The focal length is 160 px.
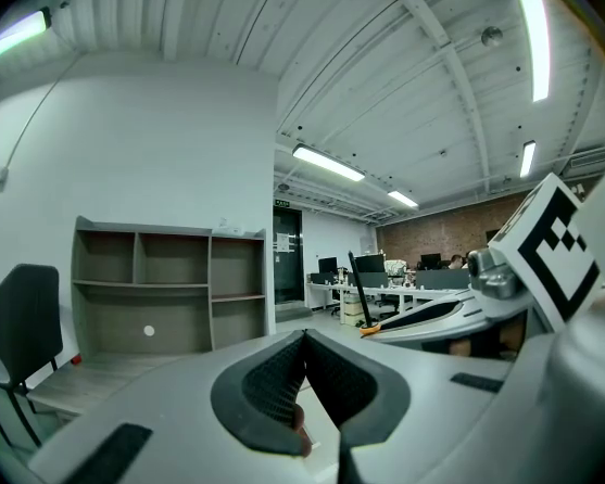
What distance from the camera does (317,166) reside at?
2.774 metres

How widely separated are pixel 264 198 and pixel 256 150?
0.346 metres

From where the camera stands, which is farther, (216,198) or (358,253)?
(358,253)

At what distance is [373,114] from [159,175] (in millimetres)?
2253

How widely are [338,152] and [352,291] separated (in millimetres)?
2379

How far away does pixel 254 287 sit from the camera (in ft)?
2.782

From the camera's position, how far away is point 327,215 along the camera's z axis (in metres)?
4.704

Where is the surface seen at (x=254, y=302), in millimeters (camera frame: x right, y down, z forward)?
(-258, 324, 832)

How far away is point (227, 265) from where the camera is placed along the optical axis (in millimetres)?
793

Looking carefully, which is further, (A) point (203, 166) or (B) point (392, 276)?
(B) point (392, 276)

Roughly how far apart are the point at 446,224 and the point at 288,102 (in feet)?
16.059

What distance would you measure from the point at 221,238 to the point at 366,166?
293.3 centimetres

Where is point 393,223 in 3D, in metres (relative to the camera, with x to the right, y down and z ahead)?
(3.002, -0.647, 5.028)

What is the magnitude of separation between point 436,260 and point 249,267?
14.827 ft

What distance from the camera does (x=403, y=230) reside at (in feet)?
15.874

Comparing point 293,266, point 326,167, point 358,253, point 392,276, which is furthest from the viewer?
point 358,253

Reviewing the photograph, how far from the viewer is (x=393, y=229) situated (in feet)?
16.875

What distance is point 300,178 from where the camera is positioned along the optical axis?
2.933m

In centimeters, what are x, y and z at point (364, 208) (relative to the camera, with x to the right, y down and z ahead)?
(179.0, -97.0, 457.7)

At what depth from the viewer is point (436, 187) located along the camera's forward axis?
10.752 feet

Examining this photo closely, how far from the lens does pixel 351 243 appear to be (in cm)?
502.5

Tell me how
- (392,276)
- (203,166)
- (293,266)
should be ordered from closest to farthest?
(203,166)
(392,276)
(293,266)

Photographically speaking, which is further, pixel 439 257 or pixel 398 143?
pixel 439 257
